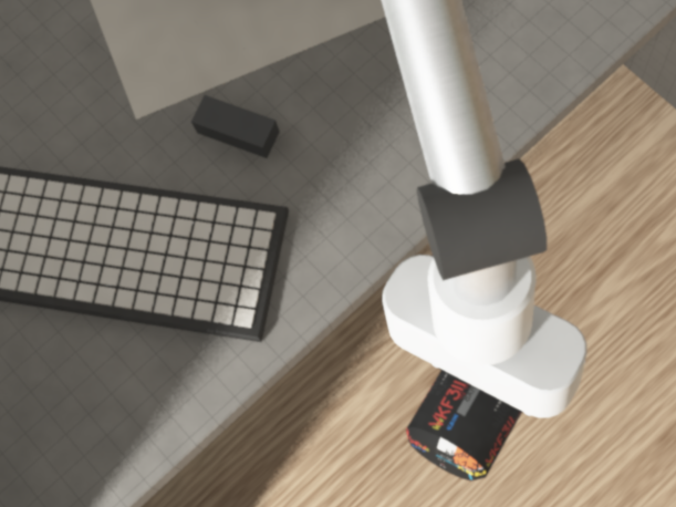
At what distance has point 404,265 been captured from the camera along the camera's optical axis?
0.730 metres

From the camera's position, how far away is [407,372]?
1.587m

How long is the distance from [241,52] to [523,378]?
20.74 inches

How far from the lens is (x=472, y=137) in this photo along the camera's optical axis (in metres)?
0.555

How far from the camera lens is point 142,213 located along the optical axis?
3.327ft

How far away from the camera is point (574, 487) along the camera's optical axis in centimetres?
151.1

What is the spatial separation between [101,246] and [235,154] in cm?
15.5

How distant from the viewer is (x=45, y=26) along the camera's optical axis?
110.5 cm

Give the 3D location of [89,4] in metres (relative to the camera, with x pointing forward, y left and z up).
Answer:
(1.108, 0.257, 0.256)

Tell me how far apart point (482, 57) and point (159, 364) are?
0.430 meters

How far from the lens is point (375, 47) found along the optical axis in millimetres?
1060

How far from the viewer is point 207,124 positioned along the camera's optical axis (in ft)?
3.354

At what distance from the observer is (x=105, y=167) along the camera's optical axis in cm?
104.8

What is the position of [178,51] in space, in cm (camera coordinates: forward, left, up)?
(108.0, 16.0, 20.3)

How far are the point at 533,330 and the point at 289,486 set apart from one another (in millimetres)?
925

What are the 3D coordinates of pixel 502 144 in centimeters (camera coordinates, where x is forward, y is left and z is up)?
(101.5, -15.7, 10.4)

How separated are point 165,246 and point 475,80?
506 mm

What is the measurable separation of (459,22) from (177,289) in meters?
0.506
